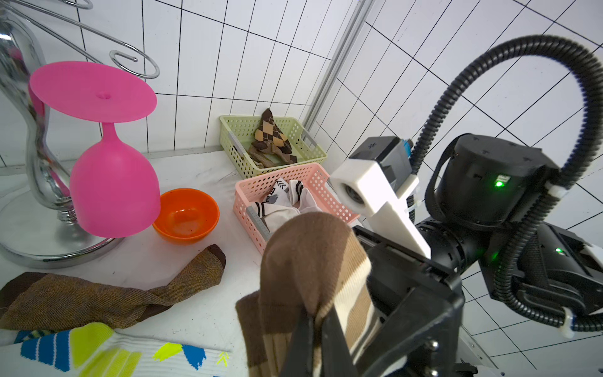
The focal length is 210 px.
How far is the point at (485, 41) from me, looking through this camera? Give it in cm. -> roughly 46.9 cm
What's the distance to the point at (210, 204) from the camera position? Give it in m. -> roughly 0.434 m
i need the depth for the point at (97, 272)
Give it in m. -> roughly 0.327 m
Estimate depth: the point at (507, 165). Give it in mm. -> roughly 137 mm
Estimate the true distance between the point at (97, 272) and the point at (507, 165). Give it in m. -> roughly 0.515 m
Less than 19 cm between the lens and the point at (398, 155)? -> yes
